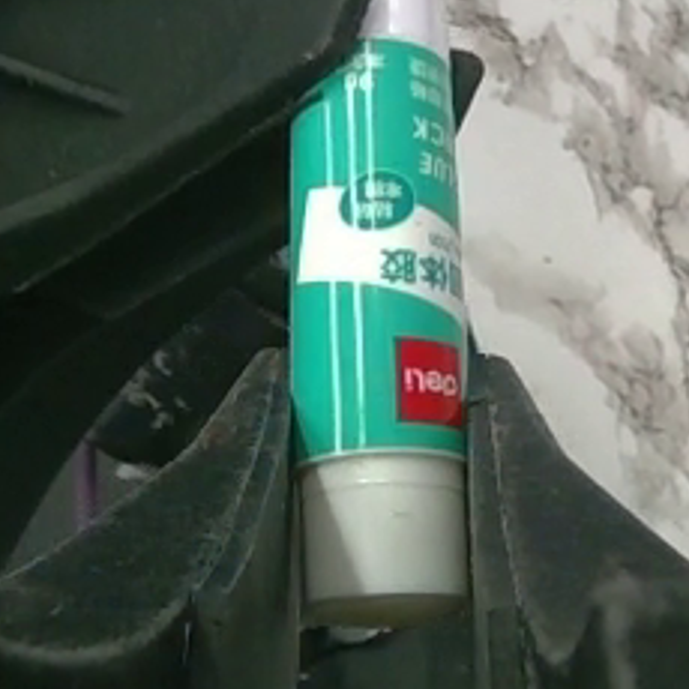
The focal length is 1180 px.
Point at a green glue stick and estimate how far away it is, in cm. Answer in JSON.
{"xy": [372, 154], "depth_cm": 13.0}
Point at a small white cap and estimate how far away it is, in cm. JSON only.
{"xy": [387, 543], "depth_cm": 11.2}
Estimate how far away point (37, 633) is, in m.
0.069
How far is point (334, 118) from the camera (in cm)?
13.3
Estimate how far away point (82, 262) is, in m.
0.166
